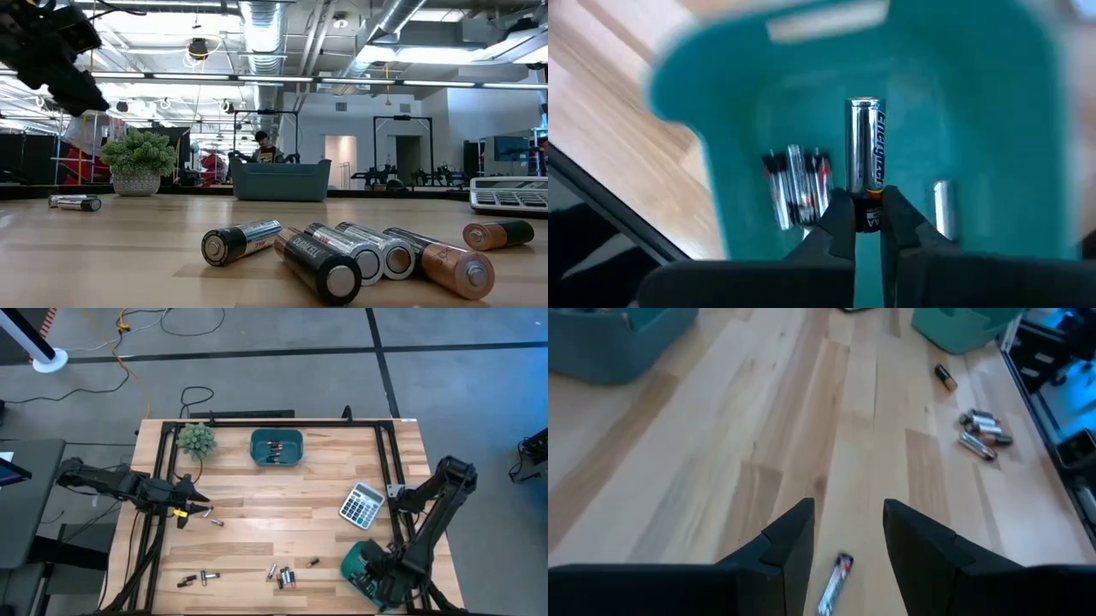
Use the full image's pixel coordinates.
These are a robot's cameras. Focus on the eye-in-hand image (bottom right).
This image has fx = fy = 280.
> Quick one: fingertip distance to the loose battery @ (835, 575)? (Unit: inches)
Distance is 5.1 in.
